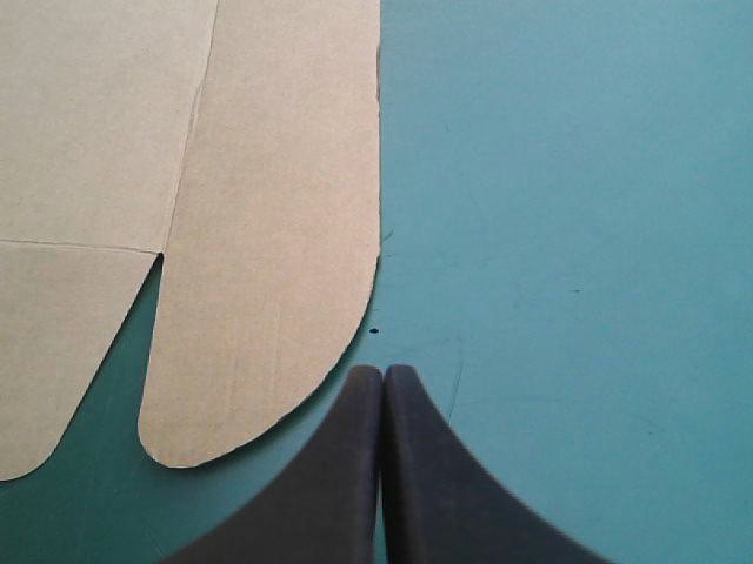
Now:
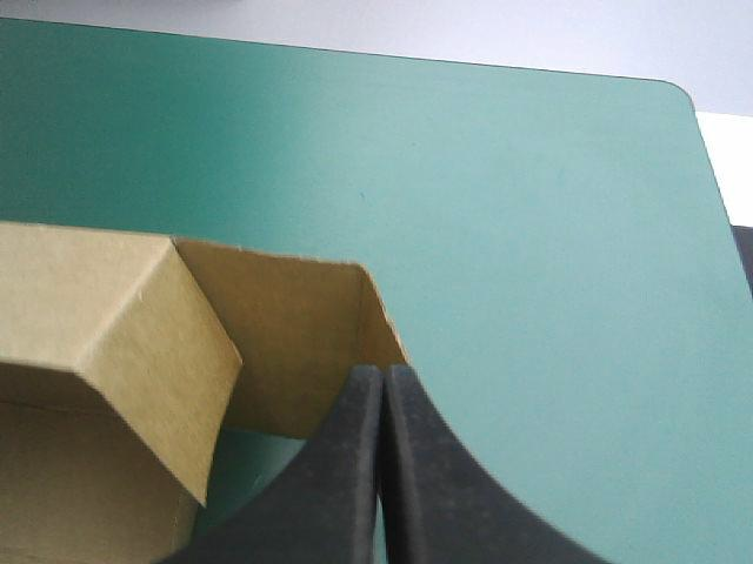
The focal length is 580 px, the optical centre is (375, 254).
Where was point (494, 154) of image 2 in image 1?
out of view
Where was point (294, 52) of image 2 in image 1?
out of view
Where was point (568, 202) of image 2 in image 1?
out of view
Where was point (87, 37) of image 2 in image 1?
out of view
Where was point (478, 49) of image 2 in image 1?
out of view
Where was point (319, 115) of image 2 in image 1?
out of view
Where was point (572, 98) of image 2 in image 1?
out of view
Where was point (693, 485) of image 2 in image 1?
out of view
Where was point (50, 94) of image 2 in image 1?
out of view
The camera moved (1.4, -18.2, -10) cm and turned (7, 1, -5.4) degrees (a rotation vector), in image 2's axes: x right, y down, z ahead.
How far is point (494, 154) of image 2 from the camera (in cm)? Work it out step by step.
In image 1: out of view, so can't triangulate
Depth by eye ≈ 59.4 cm
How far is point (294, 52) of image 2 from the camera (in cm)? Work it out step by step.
In image 1: out of view, so can't triangulate
Depth by eye ≈ 66.9 cm
